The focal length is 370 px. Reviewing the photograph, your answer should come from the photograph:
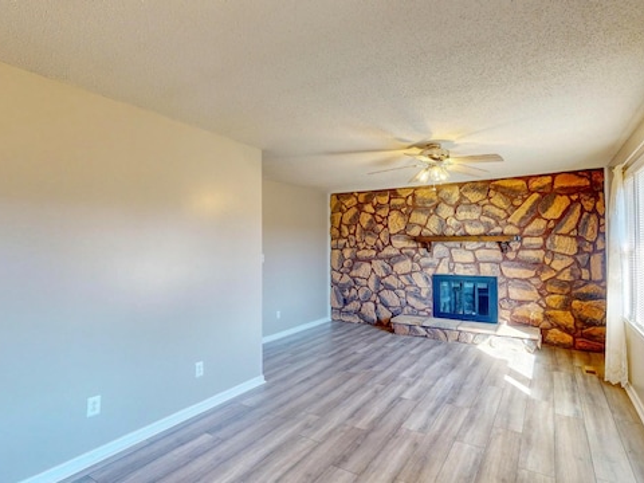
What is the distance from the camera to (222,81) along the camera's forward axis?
7.41ft

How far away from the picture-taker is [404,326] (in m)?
5.63

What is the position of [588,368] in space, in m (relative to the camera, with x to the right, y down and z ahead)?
(2.95, 1.40, 4.02)

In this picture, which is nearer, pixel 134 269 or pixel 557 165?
pixel 134 269

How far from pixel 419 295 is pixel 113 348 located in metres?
4.62

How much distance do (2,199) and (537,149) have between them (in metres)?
4.35

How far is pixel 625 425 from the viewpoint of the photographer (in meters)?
2.76

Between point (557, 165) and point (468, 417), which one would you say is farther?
point (557, 165)

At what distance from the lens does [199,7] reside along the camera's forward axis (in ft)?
5.11

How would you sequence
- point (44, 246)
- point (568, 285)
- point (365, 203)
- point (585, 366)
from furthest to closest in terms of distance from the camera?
point (365, 203) → point (568, 285) → point (585, 366) → point (44, 246)

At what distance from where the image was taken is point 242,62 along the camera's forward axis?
2.02 metres

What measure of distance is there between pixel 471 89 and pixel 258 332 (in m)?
2.86

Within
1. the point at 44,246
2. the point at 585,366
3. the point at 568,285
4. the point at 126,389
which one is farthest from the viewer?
the point at 568,285

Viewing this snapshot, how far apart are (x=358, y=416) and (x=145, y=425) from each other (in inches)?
64.0

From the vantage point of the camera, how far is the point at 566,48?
6.12 feet

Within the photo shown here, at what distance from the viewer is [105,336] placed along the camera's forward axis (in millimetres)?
2521

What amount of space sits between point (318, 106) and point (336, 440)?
2.39 metres

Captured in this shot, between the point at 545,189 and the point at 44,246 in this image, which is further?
the point at 545,189

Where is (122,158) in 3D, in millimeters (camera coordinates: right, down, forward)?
(-1403, -583, 2633)

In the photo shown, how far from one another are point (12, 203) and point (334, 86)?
198 centimetres

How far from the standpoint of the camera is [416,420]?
116 inches

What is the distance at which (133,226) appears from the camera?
269cm

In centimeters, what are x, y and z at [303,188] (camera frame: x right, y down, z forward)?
(-30, -90, 624)
